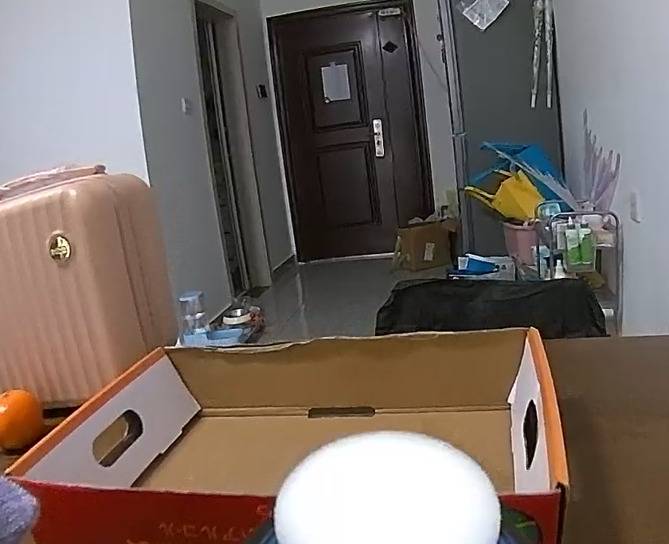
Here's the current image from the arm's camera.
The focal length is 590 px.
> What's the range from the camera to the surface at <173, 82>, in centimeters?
Approximately 307.4 centimeters.
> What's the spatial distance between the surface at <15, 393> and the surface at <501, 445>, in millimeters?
Approximately 459 millimeters.
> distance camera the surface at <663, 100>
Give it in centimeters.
Approximately 134.5 centimeters.
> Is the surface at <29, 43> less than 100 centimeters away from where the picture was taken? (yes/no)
No.
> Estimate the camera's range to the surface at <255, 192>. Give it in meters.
Approximately 4.043 meters.
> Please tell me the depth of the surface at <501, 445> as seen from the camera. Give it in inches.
Approximately 15.8 inches.
